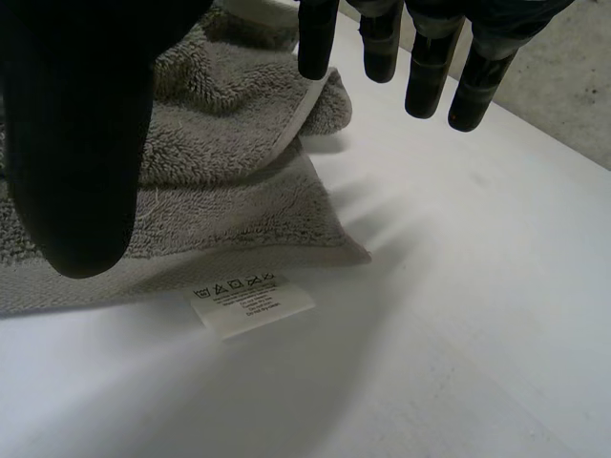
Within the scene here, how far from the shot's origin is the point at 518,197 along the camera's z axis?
39.1 centimetres

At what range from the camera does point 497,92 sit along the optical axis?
611mm

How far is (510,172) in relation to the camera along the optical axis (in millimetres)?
434

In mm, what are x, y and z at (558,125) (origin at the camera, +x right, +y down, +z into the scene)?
(394, -154, 572)

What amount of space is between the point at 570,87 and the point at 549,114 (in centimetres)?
4.5

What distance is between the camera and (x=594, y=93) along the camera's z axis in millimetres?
534

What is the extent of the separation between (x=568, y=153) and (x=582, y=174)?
61 mm

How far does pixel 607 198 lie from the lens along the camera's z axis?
46.5 cm

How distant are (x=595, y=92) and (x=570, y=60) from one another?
57 mm

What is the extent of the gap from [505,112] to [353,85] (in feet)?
0.909

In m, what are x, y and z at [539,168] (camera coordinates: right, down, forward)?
(0.300, -0.073, 0.471)

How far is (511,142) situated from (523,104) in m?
0.136

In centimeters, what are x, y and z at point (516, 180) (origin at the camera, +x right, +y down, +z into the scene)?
(24.1, -5.1, 42.1)

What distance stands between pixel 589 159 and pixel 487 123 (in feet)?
0.565

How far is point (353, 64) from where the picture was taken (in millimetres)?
557

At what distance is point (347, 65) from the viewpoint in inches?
21.48

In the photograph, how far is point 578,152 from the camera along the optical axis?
56.4 cm

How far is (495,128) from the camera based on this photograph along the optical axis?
1.739 ft
